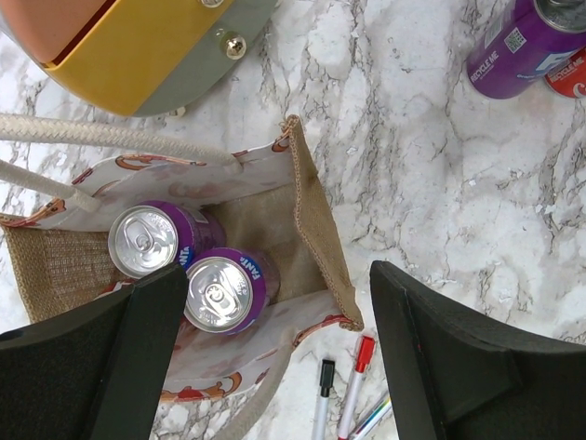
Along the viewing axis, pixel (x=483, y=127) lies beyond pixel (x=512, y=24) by 9.0 cm.
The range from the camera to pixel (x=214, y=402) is 37.0 cm.
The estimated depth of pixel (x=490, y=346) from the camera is 6.3 cm.
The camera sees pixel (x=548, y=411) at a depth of 4.9 cm.
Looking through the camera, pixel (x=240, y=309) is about 26.0 cm away.
